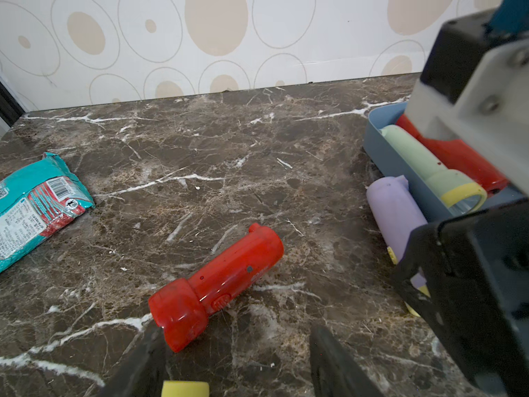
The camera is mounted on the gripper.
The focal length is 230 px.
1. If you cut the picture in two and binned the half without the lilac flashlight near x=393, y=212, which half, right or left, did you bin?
left
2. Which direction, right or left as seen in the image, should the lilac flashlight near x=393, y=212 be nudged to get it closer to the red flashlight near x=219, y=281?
left
